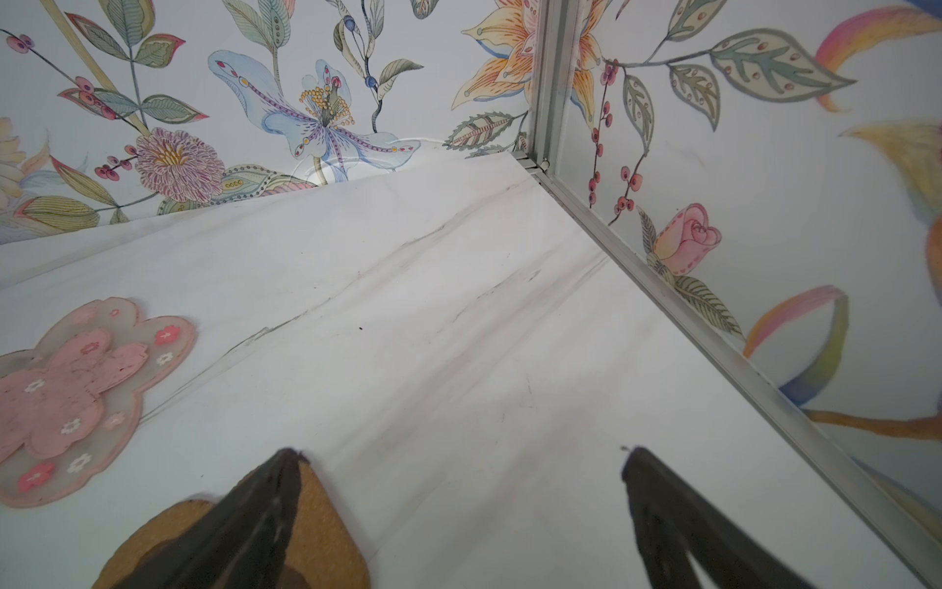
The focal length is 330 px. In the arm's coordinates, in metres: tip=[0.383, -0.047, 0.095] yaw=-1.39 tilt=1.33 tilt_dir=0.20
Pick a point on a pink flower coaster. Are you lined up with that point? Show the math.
Pink flower coaster: at (76, 398)
Going straight down, the gripper lands at: (464, 548)
Offset right in the image ≈ -0.249 m
Offset up in the image ≈ 0.076 m
Image right, in the arm's axes = (cos(yaw), sin(yaw)) = (cos(-1.39), sin(-1.39)) = (0.180, -0.984)
Image up, in the arm's axes = (-sin(yaw), cos(yaw)) = (0.984, 0.180)
Move = offset right · image right + offset up · image up = -0.249 · (0.180, -0.984) + 0.076 · (0.984, 0.180) = (0.030, 0.259) m
New position = tip + move = (0.383, -0.047) + (0.030, 0.259) = (0.413, 0.212) m
Distance to move = √(0.030² + 0.259²) = 0.261 m
Lined up (within 0.02 m)? 0.261 ≥ 0.02, so no
